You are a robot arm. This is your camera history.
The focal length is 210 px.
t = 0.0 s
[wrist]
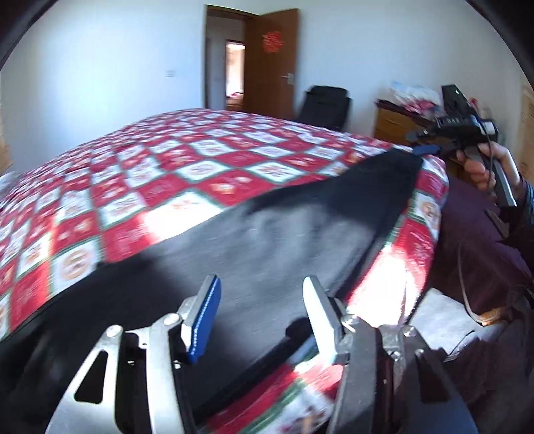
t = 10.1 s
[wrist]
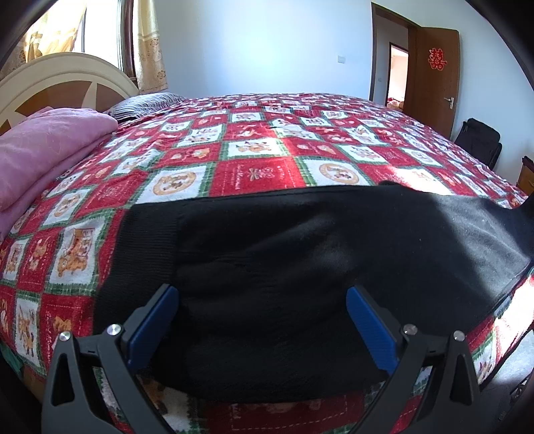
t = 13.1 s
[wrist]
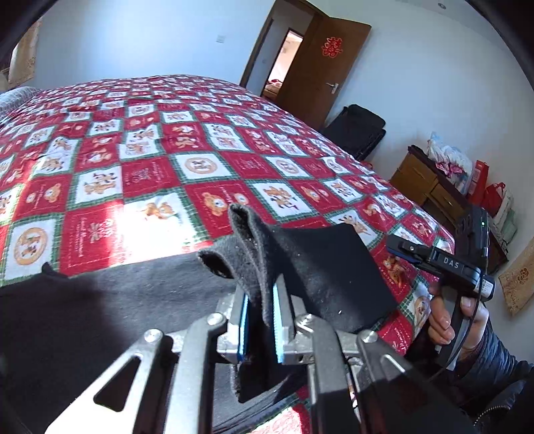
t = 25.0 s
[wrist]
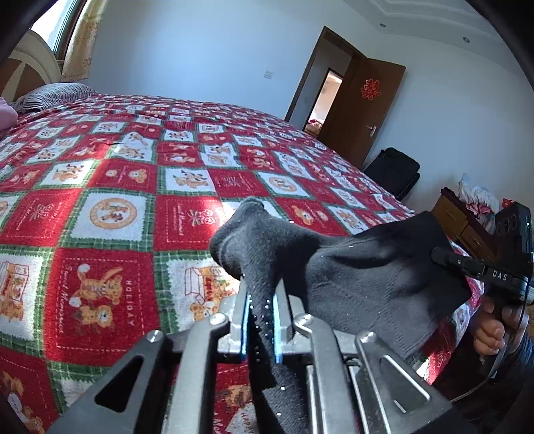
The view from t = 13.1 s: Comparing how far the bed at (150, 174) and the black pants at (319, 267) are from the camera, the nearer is the black pants.
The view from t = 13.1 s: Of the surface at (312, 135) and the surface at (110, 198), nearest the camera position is the surface at (110, 198).
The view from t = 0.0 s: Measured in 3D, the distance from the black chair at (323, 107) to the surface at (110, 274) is 243.8 centimeters.
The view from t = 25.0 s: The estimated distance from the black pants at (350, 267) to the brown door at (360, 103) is 295.0 centimeters.
